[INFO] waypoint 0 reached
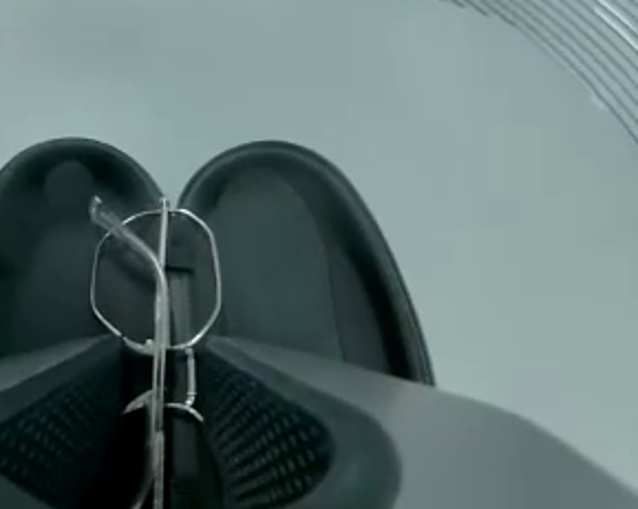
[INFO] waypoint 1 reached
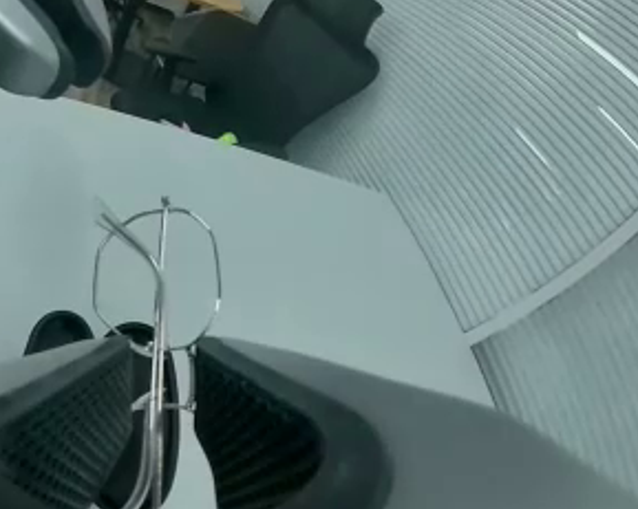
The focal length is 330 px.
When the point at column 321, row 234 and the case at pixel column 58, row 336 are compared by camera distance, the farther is the point at column 321, row 234.
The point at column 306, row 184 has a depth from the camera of 71.8 centimeters.
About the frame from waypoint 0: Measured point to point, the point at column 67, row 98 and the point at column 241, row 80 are 11.6 centimeters apart.
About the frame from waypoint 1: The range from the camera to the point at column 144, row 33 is 195.9 centimeters.
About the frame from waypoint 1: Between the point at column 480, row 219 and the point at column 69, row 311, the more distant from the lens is the point at column 480, row 219.
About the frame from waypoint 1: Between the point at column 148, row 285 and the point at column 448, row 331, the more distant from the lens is the point at column 448, row 331.
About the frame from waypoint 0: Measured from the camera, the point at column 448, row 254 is 19.9 centimeters away.
